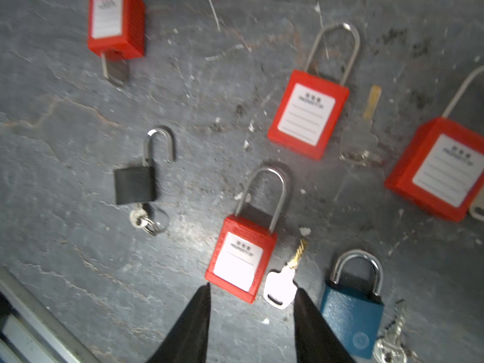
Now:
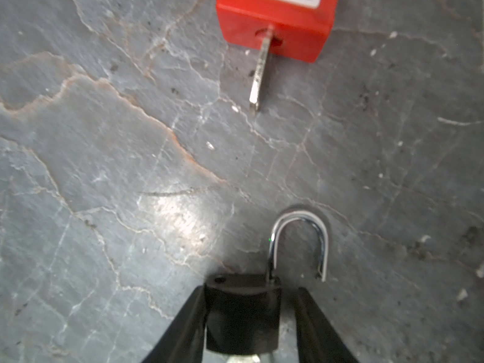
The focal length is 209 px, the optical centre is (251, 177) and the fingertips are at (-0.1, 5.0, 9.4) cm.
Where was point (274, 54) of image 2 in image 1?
[124, 58]
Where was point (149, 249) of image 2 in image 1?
[95, 171]
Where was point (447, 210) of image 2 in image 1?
[224, 101]
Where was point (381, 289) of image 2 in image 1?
[204, 154]
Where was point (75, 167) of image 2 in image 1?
[60, 141]
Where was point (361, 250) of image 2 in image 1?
[189, 137]
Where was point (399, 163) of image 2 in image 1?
[194, 86]
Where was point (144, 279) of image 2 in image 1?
[95, 187]
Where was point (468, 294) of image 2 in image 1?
[248, 142]
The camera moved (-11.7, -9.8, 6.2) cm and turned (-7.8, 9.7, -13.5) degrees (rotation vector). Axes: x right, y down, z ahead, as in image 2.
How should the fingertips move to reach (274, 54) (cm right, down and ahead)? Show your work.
Match in image 1: (124, 58)
Lens distortion: small
Corrected for the turn = (124, 58) rotated by (7.8, -9.7, 13.5) degrees = (96, -41)
Parallax in x = 96 - 274 = -178 px
Pixels from centre = 96 - 251 = -155 px
Depth = (focal length * move right - pixels from centre * move ahead) / parallax = (209 * (-11.7) - (-155) * 6.2) / (-178) = (-2445.3 - (-961)) / (-178) = -1484.3 / (-178) = 8.3 cm
Right of the camera ≈ 0.9 cm
Down from the camera ≈ -4.6 cm
From the fingertips = (right, down, depth) - fingertips = (0.9, -4.6, 8.3) - (-0.1, 5.0, 9.4) = (1.0, -9.6, -1.1) cm
Is that point where the fingertips would close? no
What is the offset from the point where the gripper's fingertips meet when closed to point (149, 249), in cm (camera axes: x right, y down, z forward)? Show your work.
Match in image 1: (95, 171)
Lens distortion: small
Corrected for the turn = (95, 171) rotated by (7.8, -9.7, 13.5) degrees = (37, 91)
Parallax in y = 91 - 249 = -158 px
Pixels from centre = 91 - 177 = -86 px
Depth = (focal length * move down - pixels from centre * move ahead) / parallax = (209 * (-9.8) - (-86) * 6.2) / (-158) = (-2048.2 - (-533.2)) / (-158) = -1515 / (-158) = 9.6 cm
Right of the camera ≈ -4.7 cm
Down from the camera ≈ 3.1 cm
From the fingertips = (right, down, depth) - fingertips = (-4.7, 3.1, 9.6) - (-0.1, 5.0, 9.4) = (-4.6, -1.9, 0.2) cm
Is that point where the fingertips would close? maybe
